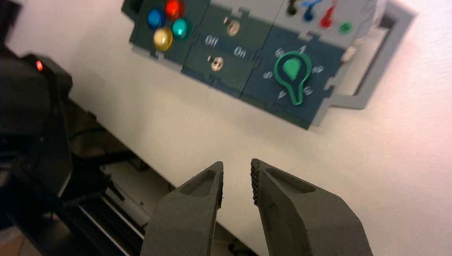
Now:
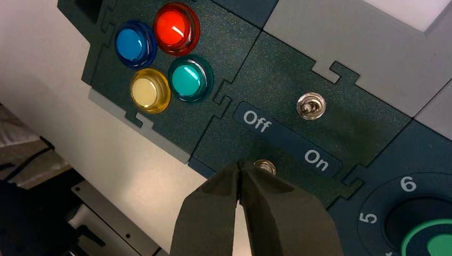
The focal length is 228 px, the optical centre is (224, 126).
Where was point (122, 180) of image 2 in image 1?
[143, 128]
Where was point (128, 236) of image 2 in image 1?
[141, 204]
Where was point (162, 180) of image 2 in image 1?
[170, 121]
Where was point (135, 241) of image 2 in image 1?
[147, 207]
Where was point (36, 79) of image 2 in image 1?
[91, 69]
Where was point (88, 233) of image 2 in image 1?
[112, 187]
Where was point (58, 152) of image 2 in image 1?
[99, 118]
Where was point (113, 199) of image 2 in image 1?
[135, 145]
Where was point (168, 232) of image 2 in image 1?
[174, 163]
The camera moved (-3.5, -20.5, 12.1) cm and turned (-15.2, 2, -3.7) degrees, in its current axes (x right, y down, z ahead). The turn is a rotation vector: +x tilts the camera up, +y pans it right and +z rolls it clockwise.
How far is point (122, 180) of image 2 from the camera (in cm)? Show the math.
Same point in image 1: (143, 128)
Lens distortion: small
Corrected for the turn = (143, 128) rotated by (15.2, -2, 3.7) degrees = (133, 60)
Parallax in y = 60 - 180 = -120 px
Pixels from centre = 60 - 126 = -66 px
Depth = (focal length * move down - pixels from centre * move ahead) / parallax = (228 * (-20.5) - (-66) * 12.1) / (-120) = (-4674 - (-798.6)) / (-120) = -3875.4 / (-120) = 32.3 cm
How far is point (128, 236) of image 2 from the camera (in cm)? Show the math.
Same point in image 1: (141, 204)
Lens distortion: small
Corrected for the turn = (141, 204) rotated by (15.2, -2, 3.7) degrees = (133, 136)
Parallax in y = 136 - 236 = -100 px
Pixels from centre = 136 - 126 = 10 px
Depth = (focal length * move down - pixels from centre * move ahead) / parallax = (228 * (-20.5) - 10 * 12.1) / (-100) = (-4674 - 121) / (-100) = -4795 / (-100) = 48.0 cm
